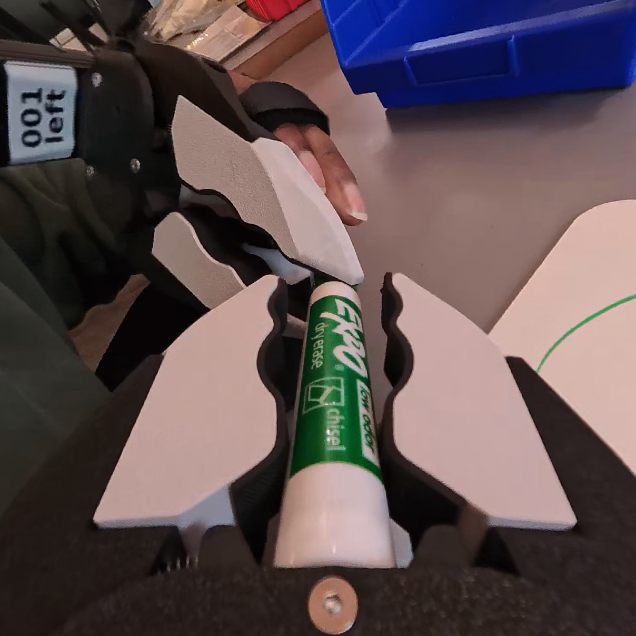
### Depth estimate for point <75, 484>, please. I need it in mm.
69

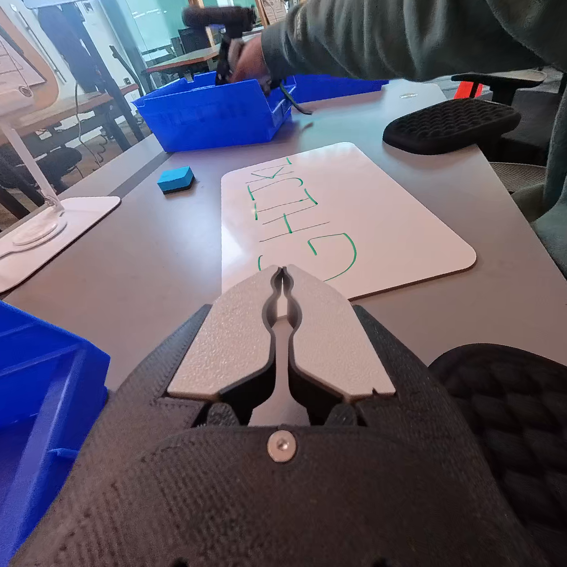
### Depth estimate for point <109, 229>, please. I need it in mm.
362

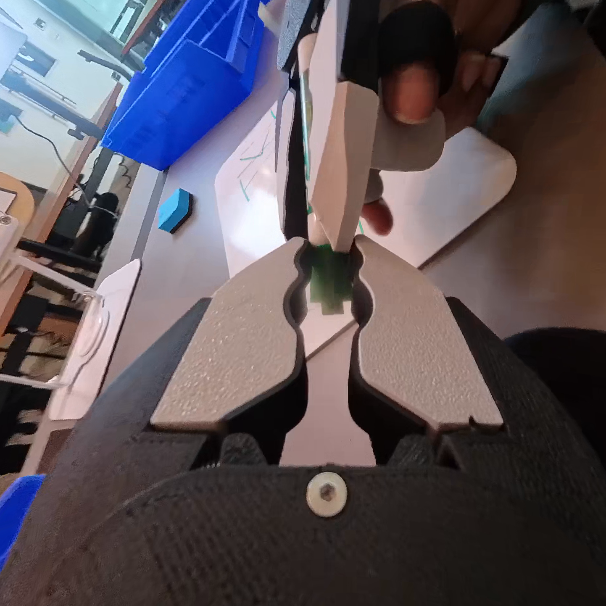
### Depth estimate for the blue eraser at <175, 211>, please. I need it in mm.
458

